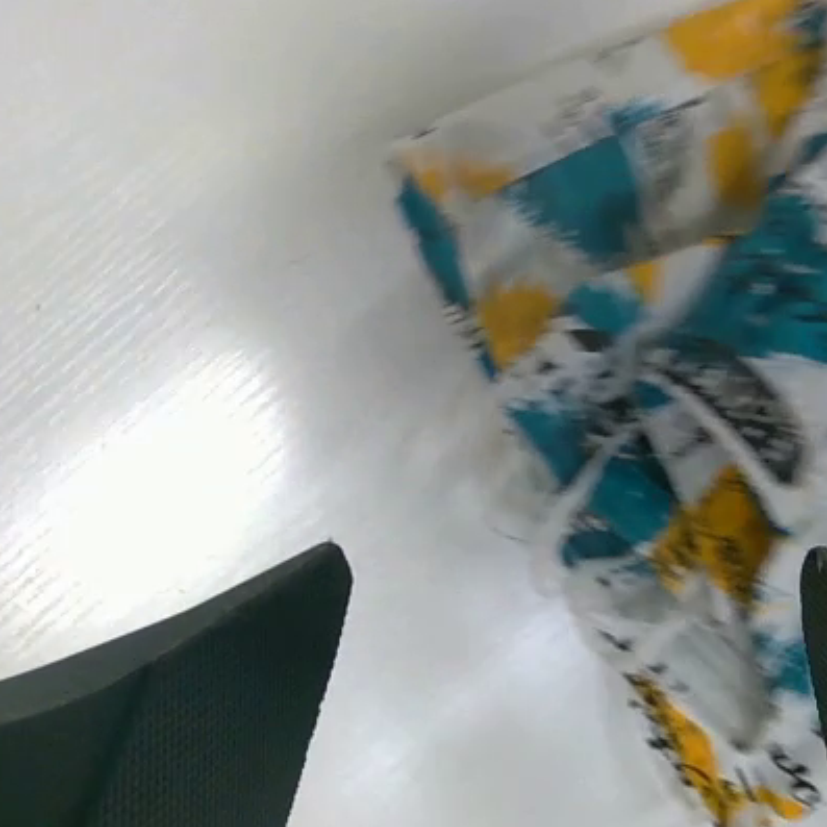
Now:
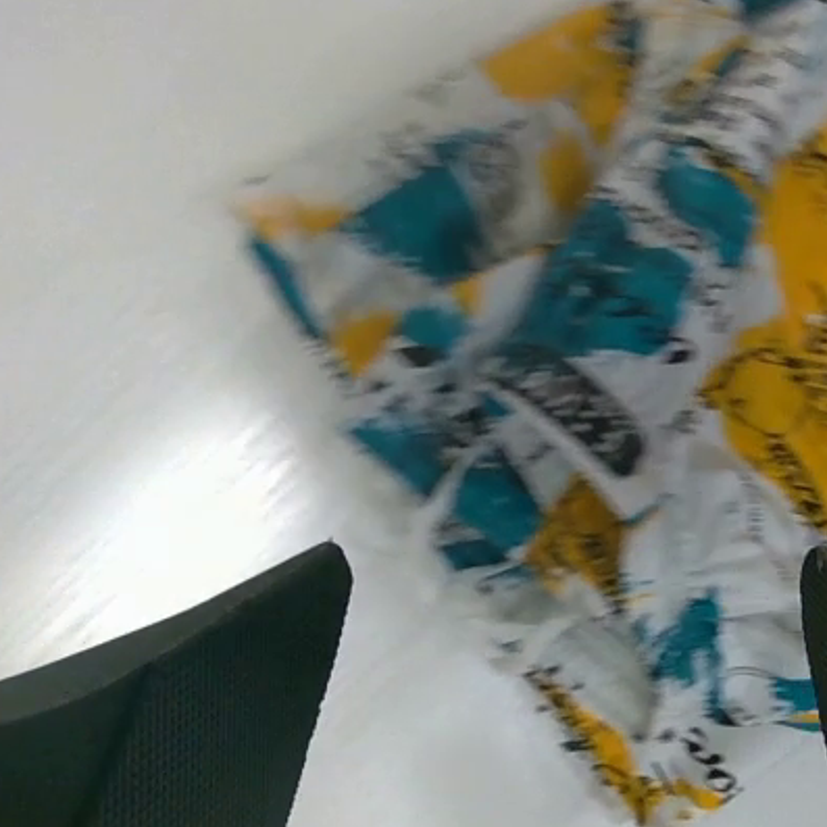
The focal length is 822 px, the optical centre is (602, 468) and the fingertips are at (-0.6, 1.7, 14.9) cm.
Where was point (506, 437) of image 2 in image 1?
[653, 429]
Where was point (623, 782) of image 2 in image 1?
[706, 784]
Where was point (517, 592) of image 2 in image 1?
[634, 587]
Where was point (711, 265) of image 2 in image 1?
out of view
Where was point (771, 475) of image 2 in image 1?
out of view
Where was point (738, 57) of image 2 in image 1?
out of view
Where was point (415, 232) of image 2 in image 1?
[576, 205]
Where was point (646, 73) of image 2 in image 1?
out of view
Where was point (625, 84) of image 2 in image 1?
[810, 73]
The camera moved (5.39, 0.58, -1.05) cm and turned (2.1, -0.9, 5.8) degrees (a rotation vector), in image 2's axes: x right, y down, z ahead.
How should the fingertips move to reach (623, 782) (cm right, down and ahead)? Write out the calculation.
In image 1: (706, 784)
Lens distortion: small
Without the rotation = (706, 784) rotated by (-2.1, 0.9, -5.8) degrees = (754, 807)
Shift in x = 754 - 623 = 131 px
Pixels from centre = 754 - 602 = 152 px
Depth = (focal length * move right - pixels from centre * move ahead) / shift = (822 * 5.39 - 152 * (-1.05)) / 131 = (4430.58 - (-159.6)) / 131 = 4590.18 / 131 = 35.0 cm
Right of the camera = (x - centre x) * depth / focal length = (623 - 602) * 35.0 / 822 = 0.9 cm
Down from the camera = (y - centre y) * depth / focal length = (782 - 468) * 35.0 / 822 = 13.4 cm
Offset = (right, down, depth) - fingertips = (0.9, 13.4, 35.0) - (-0.6, 1.7, 14.9) = (1.5, 11.7, 20.1) cm
Would closing now pinch that exact spot? no
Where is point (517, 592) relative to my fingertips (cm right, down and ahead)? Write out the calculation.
In image 1: (634, 587)
Lens distortion: small
Without the rotation = (634, 587) rotated by (-2.1, 0.9, -5.8) degrees = (661, 613)
Shift in x = 661 - 517 = 144 px
Pixels from centre = 661 - 602 = 59 px
Depth = (focal length * move right - pixels from centre * move ahead) / shift = (822 * 5.39 - 59 * (-1.05)) / 144 = (4430.58 - (-61.95)) / 144 = 4492.53 / 144 = 31.2 cm
Right of the camera = (x - centre x) * depth / focal length = (517 - 602) * 31.2 / 822 = -3.2 cm
Down from the camera = (y - centre y) * depth / focal length = (592 - 468) * 31.2 / 822 = 4.7 cm
Offset = (right, down, depth) - fingertips = (-3.2, 4.7, 31.2) - (-0.6, 1.7, 14.9) = (-2.6, 3.0, 16.3) cm
Would closing now pinch that exact spot? no
